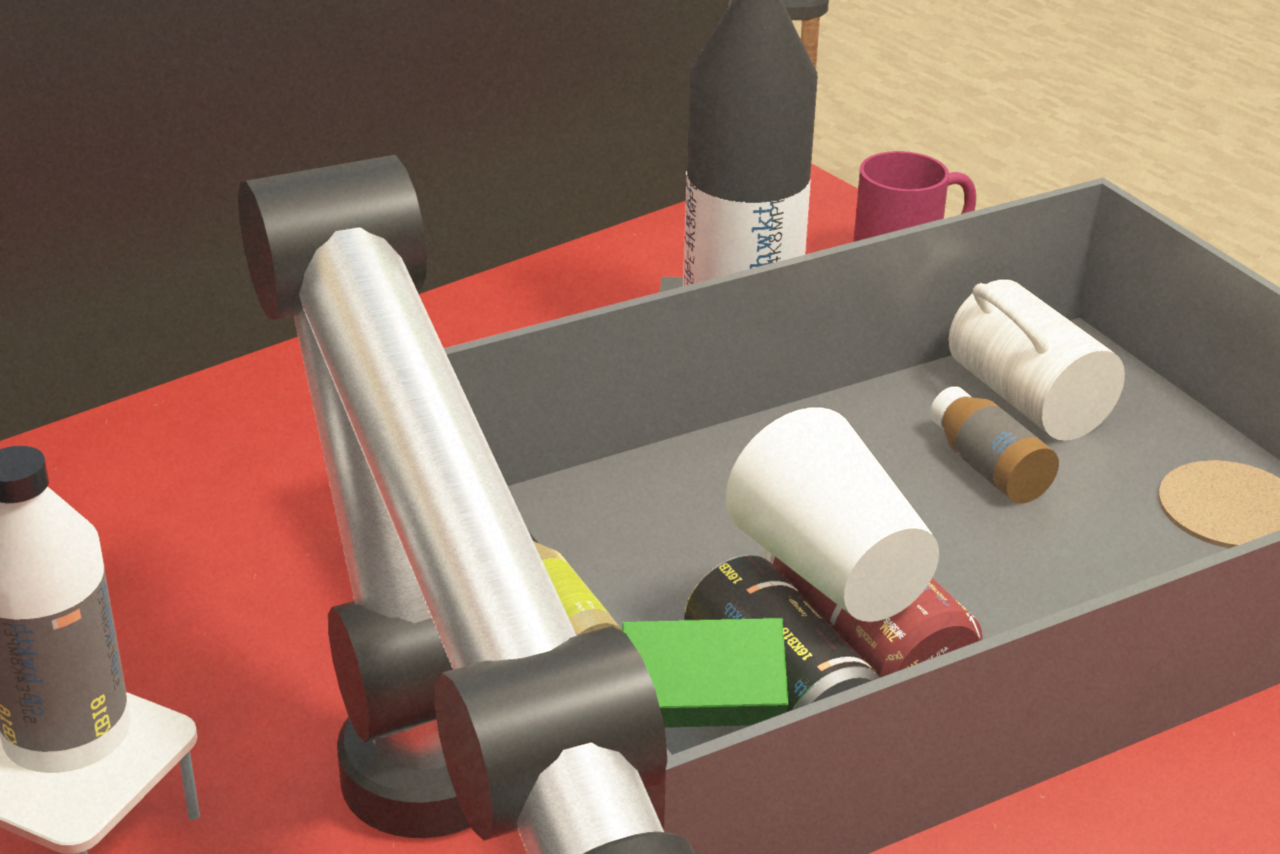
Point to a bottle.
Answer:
[995,445]

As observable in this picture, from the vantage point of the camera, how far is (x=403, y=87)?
5.218ft

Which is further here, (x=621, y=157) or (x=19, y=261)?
(x=621, y=157)

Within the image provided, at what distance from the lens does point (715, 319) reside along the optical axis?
1330 mm

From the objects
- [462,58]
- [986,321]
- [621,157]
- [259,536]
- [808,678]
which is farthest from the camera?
[621,157]

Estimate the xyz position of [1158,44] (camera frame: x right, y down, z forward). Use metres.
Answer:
(1.079, -0.796, 4.024)

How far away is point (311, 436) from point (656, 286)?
32.9 cm

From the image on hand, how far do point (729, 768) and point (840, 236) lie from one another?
0.761 m

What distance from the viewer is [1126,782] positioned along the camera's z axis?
1094 millimetres

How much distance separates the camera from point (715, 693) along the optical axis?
1.038m

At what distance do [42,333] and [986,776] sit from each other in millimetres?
818

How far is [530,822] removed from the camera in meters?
0.798

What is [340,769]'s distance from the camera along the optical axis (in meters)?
1.058

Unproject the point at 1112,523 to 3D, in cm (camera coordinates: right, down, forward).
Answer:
(31.6, 6.4, 129.2)

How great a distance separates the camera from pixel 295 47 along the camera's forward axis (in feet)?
4.949

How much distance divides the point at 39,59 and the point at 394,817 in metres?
0.655

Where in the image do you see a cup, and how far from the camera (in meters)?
(832, 514), 1.063 meters

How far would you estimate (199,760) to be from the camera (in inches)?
43.16

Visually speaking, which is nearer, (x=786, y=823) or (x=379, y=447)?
(x=379, y=447)
